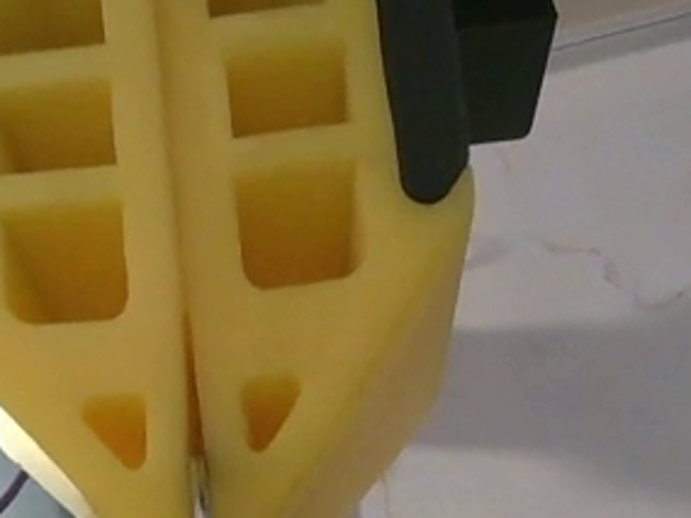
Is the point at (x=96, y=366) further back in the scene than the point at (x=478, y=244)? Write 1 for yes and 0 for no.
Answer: 0
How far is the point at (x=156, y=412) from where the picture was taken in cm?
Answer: 7.4
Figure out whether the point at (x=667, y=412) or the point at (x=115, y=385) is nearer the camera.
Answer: point at (x=115, y=385)
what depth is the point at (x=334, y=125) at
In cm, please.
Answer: 8.2
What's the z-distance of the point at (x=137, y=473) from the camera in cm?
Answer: 7.4
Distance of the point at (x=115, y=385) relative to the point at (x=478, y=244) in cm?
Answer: 46.8
